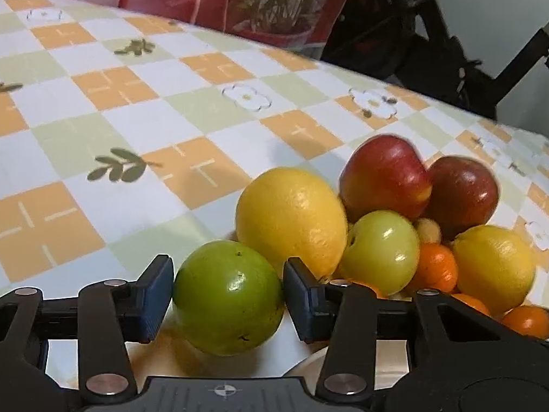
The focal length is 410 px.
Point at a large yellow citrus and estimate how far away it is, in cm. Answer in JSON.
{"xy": [289, 213], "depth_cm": 18.5}
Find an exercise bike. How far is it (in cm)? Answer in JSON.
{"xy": [373, 39], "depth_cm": 128.5}
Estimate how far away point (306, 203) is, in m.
0.189
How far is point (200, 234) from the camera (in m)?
0.222
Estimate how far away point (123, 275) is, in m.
0.191
